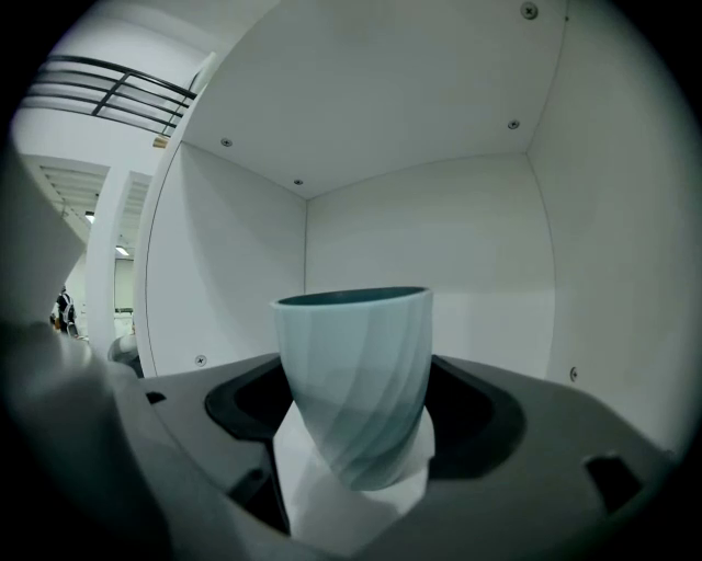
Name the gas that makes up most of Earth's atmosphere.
Nitrogen makes up most of Earth's atmosphere.
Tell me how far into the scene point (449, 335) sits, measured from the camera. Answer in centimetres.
18.3 centimetres
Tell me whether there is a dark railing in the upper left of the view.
Yes, a dark railing is visible in the upper left.
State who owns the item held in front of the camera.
Can't tell from the photo.
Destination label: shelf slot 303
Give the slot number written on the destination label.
The destination is shelf slot 303.
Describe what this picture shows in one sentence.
A wrist or gripper camera looks into a white cubby, with a pale blue-green cup with swirled ridges standing between the gripper's dark jaws.
